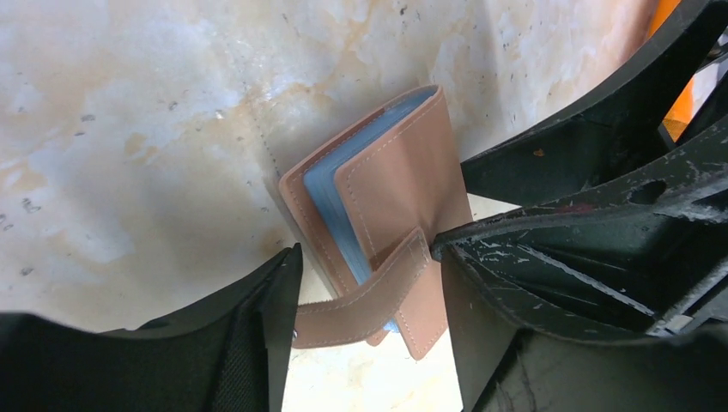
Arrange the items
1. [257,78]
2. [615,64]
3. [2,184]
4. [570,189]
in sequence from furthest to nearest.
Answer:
[615,64]
[570,189]
[257,78]
[2,184]

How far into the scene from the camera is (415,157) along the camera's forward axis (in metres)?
0.143

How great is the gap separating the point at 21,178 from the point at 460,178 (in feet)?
0.502

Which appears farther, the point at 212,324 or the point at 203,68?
the point at 203,68

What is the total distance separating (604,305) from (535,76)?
14.3 cm

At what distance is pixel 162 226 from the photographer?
122 millimetres

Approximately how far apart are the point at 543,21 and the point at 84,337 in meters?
0.250

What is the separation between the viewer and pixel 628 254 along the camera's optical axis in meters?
0.126

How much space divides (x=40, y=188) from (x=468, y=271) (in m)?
0.123

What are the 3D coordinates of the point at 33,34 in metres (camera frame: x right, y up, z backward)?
(-0.085, 0.043, -0.093)

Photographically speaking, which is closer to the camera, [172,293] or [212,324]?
[212,324]

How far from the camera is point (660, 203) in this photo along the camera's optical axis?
10.2 centimetres

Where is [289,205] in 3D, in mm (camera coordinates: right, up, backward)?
(-31, 0, -143)

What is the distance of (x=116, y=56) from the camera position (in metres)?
0.104

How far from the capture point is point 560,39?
22.7 centimetres

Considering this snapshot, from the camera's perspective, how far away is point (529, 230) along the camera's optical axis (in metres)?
0.134

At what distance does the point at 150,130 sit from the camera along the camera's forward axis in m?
0.113

